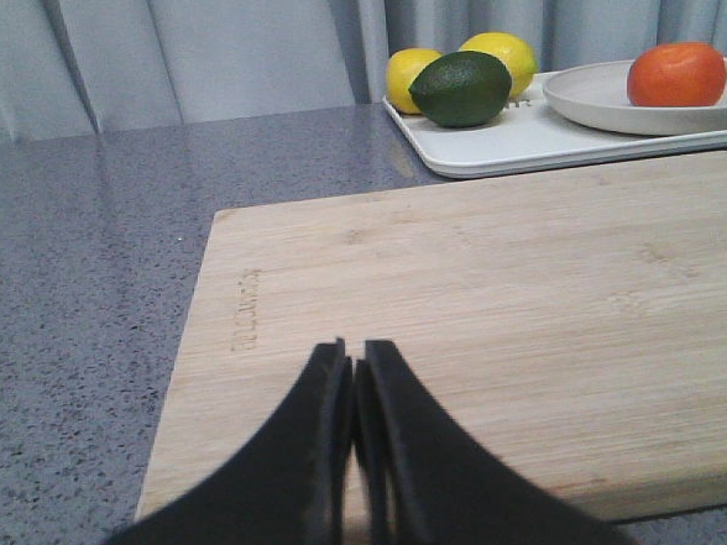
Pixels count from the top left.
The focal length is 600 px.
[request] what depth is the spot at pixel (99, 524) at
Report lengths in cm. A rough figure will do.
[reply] 19 centimeters
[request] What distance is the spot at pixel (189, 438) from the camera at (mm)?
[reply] 195 millimeters
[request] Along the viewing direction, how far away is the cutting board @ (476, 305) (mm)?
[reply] 251 millimeters
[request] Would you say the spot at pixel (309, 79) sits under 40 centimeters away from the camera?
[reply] no
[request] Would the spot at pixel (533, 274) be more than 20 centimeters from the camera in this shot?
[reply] yes
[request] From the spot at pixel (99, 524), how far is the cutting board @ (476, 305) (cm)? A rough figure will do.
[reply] 15 centimeters
